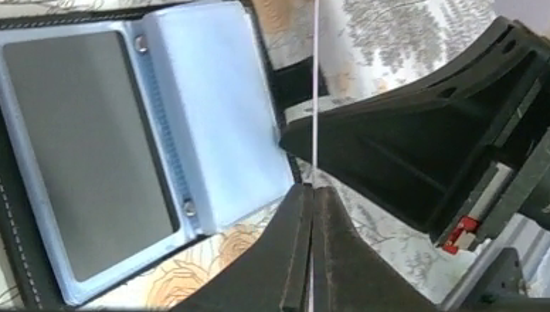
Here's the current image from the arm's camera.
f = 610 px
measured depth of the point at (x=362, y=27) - 405 mm
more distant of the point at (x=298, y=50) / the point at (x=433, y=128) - the point at (x=298, y=50)
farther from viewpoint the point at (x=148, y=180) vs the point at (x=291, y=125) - the point at (x=291, y=125)
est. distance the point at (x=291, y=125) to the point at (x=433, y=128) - 65 mm
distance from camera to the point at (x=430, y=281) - 430 mm
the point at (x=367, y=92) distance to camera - 400 mm
